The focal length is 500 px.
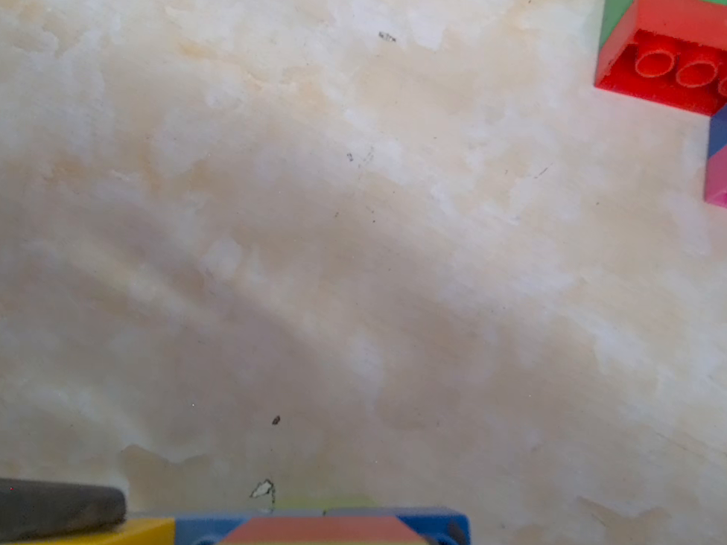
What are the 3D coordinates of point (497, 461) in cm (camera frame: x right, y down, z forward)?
(4.4, 5.9, 17.0)

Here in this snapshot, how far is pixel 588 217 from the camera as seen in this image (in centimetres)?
20.2

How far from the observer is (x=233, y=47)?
0.22 m

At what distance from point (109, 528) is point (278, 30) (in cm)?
19.7

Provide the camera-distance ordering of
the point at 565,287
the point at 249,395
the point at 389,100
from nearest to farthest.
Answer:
the point at 249,395
the point at 565,287
the point at 389,100

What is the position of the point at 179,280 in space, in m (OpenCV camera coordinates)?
(-0.069, 0.003, 0.181)

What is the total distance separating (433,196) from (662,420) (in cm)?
10.8

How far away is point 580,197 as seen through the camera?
20.4 centimetres

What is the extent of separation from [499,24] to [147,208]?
0.17 m

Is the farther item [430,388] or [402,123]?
[402,123]

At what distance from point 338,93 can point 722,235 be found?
0.16m

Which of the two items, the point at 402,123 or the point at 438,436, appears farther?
the point at 402,123

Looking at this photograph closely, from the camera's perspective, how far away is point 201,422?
16.6 centimetres

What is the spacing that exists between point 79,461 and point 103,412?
0.02m

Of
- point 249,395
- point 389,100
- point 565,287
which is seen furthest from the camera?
point 389,100

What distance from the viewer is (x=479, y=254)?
0.19m

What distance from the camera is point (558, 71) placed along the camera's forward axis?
0.732 feet

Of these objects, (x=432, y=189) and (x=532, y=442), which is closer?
(x=532, y=442)

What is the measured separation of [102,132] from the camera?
199 millimetres

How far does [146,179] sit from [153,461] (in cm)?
10.0

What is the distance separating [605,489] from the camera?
0.17 m

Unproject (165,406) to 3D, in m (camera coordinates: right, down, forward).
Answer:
(-0.069, 0.043, 0.167)

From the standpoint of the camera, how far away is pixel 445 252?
193mm
